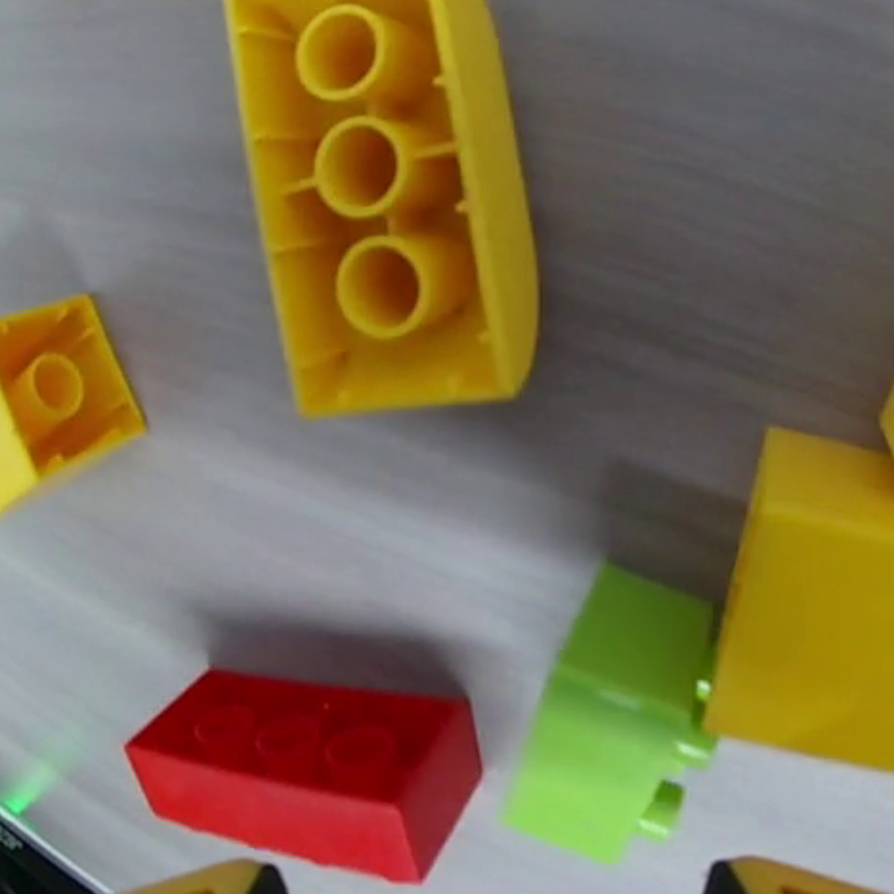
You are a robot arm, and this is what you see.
The lime green brick at 614,709 is approximately 2.3 centimetres in width.
Seen from the camera, the yellow brick at 877,633 lies at a depth of 8.4 centimetres.
Looking through the camera, the lime green brick at 614,709 is about 9.9 centimetres away.
Taking depth into account, the lime green brick at 614,709 and the yellow brick at 877,633 are 3.4 centimetres apart.
